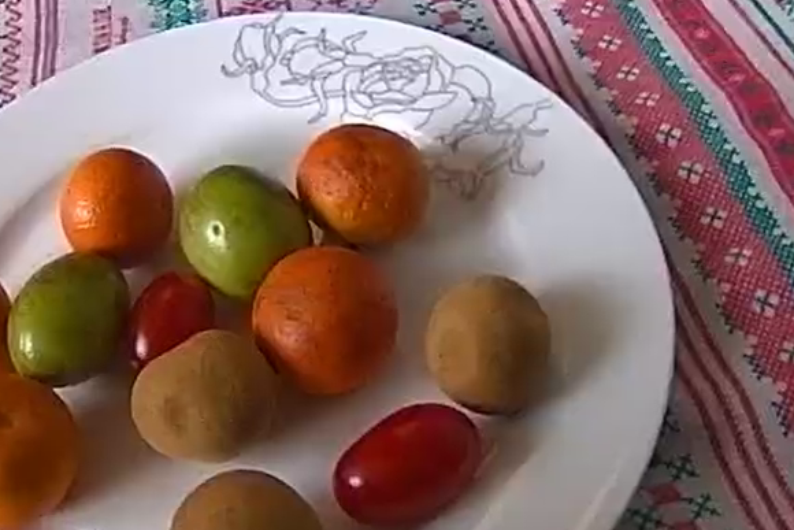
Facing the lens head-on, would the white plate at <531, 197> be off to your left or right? Left
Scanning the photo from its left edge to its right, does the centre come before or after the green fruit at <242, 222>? After
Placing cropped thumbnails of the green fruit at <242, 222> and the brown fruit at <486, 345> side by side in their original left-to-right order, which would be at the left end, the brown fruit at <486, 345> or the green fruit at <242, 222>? The green fruit
